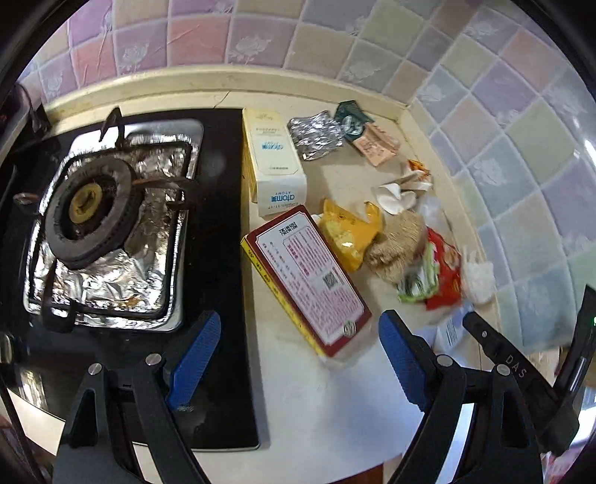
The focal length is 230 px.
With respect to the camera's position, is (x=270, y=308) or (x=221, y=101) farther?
(x=221, y=101)

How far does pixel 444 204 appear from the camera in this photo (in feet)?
1.021

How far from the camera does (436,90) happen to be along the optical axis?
0.281 m

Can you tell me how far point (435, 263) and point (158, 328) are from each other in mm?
288

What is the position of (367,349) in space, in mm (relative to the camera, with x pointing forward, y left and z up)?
(215, -74, -102)

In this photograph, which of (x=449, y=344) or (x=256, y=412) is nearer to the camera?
(x=256, y=412)

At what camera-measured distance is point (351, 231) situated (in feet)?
0.736

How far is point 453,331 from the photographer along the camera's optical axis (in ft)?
0.748

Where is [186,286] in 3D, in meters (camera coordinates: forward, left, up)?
(0.186, 0.098, -0.030)

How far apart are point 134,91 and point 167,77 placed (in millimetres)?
67

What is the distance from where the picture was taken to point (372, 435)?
17.9cm

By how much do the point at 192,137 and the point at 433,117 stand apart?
398 mm

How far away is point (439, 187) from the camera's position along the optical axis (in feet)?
1.043

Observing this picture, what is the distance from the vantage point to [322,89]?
12.66 inches

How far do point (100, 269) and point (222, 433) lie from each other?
0.182 meters

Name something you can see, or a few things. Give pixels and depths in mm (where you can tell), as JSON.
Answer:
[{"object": "white carton", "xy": [274, 160], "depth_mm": 220}, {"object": "cream desk", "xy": [328, 406], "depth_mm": 183}, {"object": "flat red-and-yellow printed box", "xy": [306, 277]}]

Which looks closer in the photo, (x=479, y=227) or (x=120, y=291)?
(x=120, y=291)

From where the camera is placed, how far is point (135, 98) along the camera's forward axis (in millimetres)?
254
